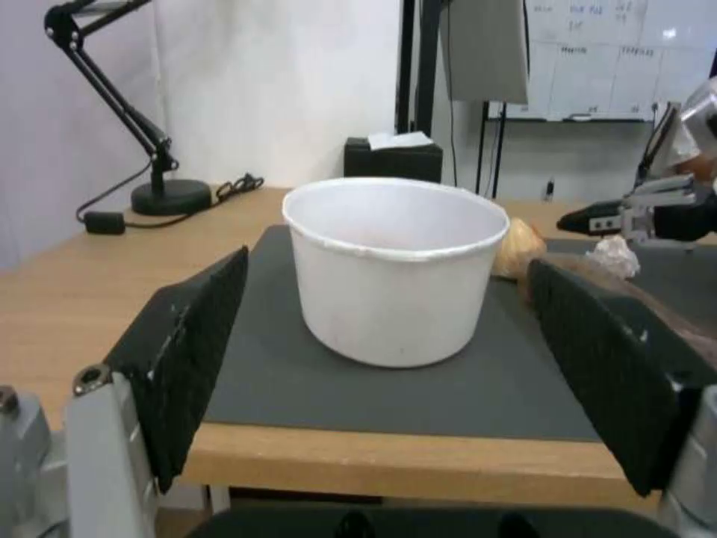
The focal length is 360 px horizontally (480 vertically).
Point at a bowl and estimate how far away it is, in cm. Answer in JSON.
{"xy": [396, 269], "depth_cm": 27.9}
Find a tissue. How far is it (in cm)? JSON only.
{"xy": [614, 256], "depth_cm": 49.3}
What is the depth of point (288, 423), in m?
0.279
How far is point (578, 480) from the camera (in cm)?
25.1
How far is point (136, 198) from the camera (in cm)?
67.0
